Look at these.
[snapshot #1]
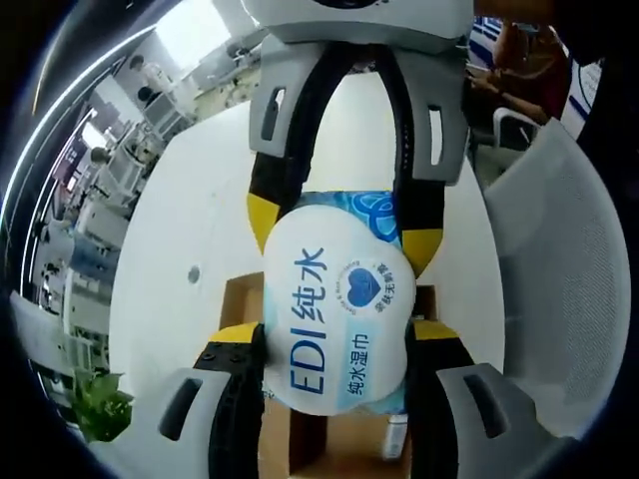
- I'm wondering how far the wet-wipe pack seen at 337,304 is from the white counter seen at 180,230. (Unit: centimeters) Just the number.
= 56
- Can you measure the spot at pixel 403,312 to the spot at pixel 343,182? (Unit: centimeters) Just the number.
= 34
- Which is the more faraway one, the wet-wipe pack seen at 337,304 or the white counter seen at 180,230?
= white counter
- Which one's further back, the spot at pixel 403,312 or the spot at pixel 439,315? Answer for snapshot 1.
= spot at pixel 439,315
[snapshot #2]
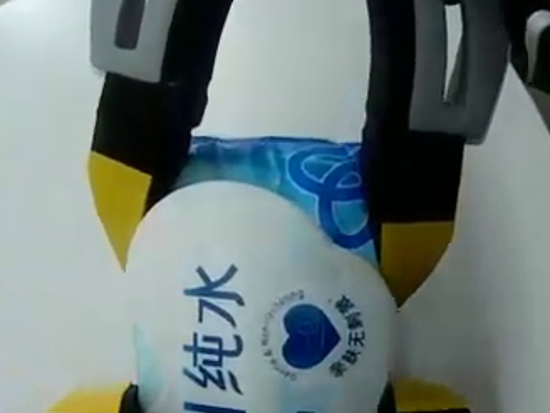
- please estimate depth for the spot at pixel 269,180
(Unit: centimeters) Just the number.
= 10
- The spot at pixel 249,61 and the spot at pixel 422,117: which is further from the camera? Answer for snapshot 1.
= spot at pixel 249,61
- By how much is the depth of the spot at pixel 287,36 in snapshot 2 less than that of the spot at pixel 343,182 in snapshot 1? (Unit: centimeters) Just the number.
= 10
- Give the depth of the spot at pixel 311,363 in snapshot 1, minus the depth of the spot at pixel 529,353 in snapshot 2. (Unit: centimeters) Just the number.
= -8
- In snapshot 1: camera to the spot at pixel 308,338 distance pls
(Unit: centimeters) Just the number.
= 9
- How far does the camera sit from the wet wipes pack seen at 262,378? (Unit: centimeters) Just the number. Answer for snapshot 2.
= 8
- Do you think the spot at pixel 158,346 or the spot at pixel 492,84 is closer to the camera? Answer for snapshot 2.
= spot at pixel 492,84
